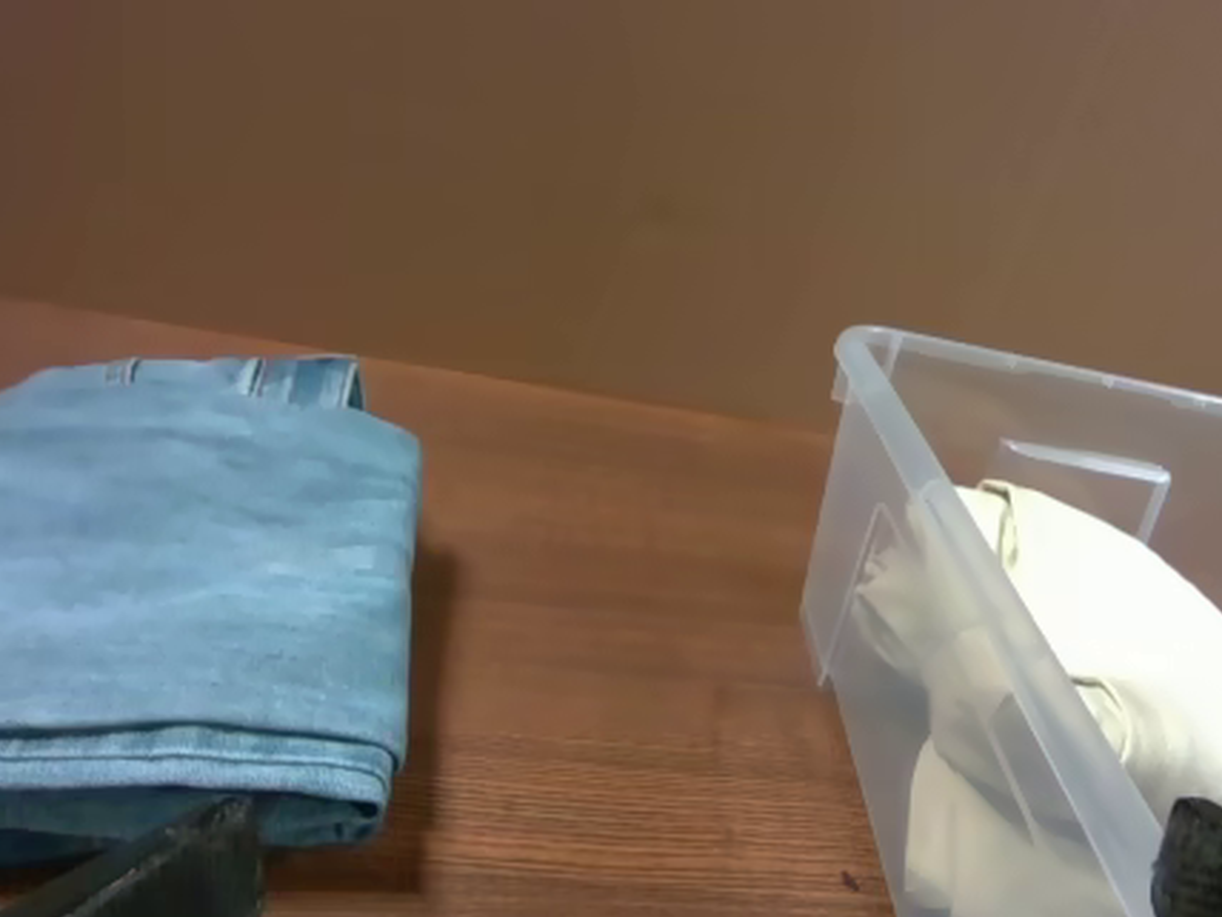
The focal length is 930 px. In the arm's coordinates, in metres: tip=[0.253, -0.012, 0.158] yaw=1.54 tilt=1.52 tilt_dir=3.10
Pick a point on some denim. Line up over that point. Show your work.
Denim: at (107, 624)
Spot straight below the gripper: below the image
Error right in the image ~ -0.159 m
Error up in the image ~ 0.158 m
Image right, in the arm's axes = (cos(yaw), sin(yaw)) = (cos(1.54), sin(1.54)) = (0.031, 1.000)
Image up, in the arm's axes = (-sin(yaw), cos(yaw)) = (-1.000, 0.031)
Move = error right * image right + error up * image up = -0.159 * (0.031, 1.000) + 0.158 * (-1.000, 0.031) = (-0.163, -0.154) m
Goal = tip + move = (0.253, -0.012) + (-0.163, -0.154) = (0.090, -0.166) m
Distance to move = sqrt((-0.163)**2 + (-0.154)**2) = 0.224 m
Already lined up (within 0.02 m)? 0.224 >= 0.02, so no
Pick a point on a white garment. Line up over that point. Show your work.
White garment: at (1206, 724)
Spot straight below the gripper: below the image
Error right in the image ~ 0.171 m
Error up in the image ~ 0.145 m
Image right, in the arm's axes = (cos(yaw), sin(yaw)) = (cos(1.54), sin(1.54)) = (0.031, 1.000)
Image up, in the arm's axes = (-sin(yaw), cos(yaw)) = (-1.000, 0.031)
Move = error right * image right + error up * image up = 0.171 * (0.031, 1.000) + 0.145 * (-1.000, 0.031) = (-0.140, 0.175) m
Goal = tip + move = (0.253, -0.012) + (-0.140, 0.175) = (0.113, 0.163) m
Distance to move = sqrt((-0.140)**2 + 0.175**2) = 0.224 m
Already lined up (within 0.02 m)? 0.224 >= 0.02, so no
